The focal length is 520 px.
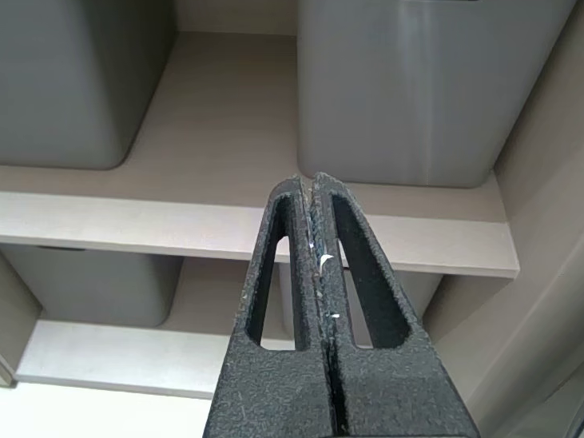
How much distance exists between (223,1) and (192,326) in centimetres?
54.6

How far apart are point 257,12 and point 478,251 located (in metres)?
0.496

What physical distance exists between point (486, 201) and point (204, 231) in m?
0.322

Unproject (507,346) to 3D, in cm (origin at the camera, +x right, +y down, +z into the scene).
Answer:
(24.0, 14.2, 59.1)

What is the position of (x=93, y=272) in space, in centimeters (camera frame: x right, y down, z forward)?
(-30.1, 8.0, 76.5)

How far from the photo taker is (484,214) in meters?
0.592

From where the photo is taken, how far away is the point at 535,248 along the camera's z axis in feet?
1.718

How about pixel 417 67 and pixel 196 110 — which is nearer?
pixel 417 67

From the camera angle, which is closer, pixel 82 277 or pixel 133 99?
pixel 133 99

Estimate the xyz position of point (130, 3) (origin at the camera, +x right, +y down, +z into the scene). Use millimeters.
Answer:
(-187, -248, 580)

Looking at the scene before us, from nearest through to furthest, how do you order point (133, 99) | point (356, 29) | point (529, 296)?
point (356, 29) < point (529, 296) < point (133, 99)

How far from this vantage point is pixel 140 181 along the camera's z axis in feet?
1.991

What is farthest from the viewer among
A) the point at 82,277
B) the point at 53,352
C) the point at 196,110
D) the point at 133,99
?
the point at 53,352

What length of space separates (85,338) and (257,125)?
50.4 cm

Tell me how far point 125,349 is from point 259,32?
578 mm

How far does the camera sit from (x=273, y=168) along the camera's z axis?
63.1 cm

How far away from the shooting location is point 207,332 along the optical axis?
2.992ft

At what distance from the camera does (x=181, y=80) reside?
2.409ft

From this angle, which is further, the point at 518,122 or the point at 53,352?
the point at 53,352

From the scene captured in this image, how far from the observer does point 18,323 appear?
824 millimetres

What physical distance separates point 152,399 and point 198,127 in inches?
18.72

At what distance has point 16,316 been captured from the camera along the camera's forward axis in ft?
2.677

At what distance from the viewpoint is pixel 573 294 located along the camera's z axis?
486 millimetres
